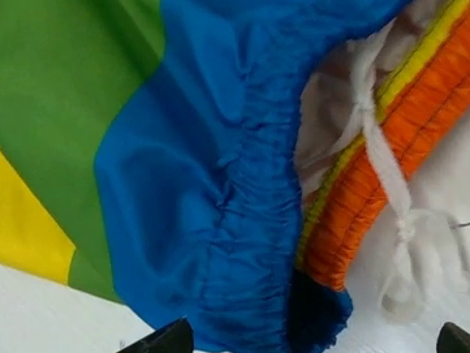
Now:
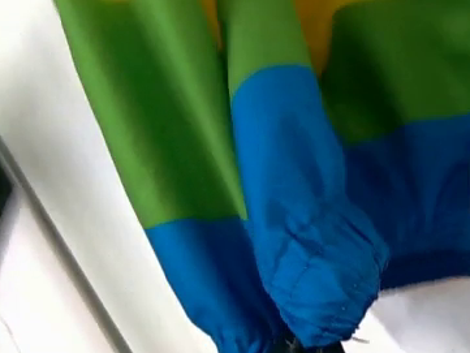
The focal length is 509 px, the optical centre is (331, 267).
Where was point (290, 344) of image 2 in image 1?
on the gripper
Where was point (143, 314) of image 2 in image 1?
out of view
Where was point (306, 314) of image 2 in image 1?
moved
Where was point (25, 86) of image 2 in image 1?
out of view
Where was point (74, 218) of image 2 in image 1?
out of view
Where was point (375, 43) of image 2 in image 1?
out of view
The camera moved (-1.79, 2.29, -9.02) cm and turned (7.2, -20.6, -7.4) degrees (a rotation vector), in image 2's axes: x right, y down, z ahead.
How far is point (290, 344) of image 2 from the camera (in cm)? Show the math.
Match in image 1: it moves with the camera, so can't triangulate
Estimated depth ~ 12.3 cm
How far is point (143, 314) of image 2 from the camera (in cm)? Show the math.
Match in image 1: out of view, so can't triangulate
Estimated depth ~ 45.1 cm
